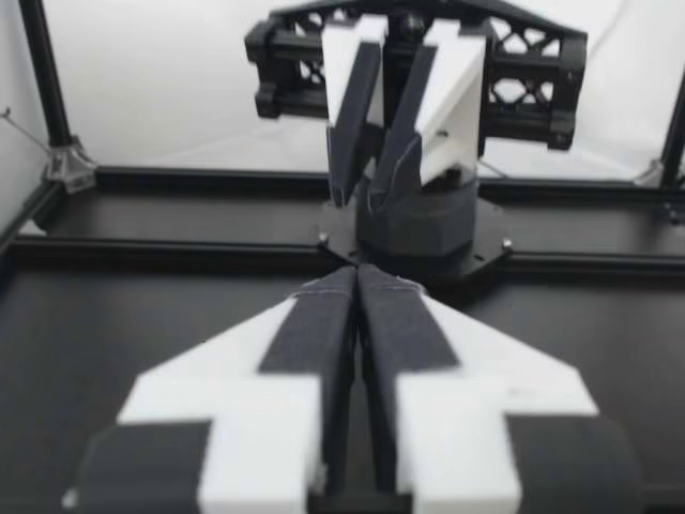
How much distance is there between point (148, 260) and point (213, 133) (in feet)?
0.796

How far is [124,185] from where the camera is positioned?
827mm

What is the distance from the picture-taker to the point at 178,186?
0.827 meters

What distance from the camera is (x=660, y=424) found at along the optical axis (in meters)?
0.528

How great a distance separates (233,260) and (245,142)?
0.862 feet

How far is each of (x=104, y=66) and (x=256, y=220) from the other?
26.1cm

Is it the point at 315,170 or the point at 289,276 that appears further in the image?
the point at 315,170

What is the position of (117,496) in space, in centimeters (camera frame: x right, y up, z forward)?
(-1.9, -1.9, 5.4)

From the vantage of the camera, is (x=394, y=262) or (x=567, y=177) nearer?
(x=394, y=262)

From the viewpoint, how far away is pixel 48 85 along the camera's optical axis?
0.773 meters

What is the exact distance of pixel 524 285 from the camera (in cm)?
67.7

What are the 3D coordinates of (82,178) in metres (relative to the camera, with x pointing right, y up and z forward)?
(-0.334, 0.089, 0.813)

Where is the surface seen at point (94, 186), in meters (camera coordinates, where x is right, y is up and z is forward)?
(-0.326, 0.081, 0.828)

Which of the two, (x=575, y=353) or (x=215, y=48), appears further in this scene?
(x=215, y=48)

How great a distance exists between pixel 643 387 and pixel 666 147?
0.367 metres

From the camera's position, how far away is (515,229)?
0.764 metres

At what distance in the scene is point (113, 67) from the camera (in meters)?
0.805

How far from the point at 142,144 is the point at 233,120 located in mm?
119

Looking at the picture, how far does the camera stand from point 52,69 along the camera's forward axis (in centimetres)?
77.3

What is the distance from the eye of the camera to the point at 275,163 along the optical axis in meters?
0.893

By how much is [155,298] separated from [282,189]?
235 mm
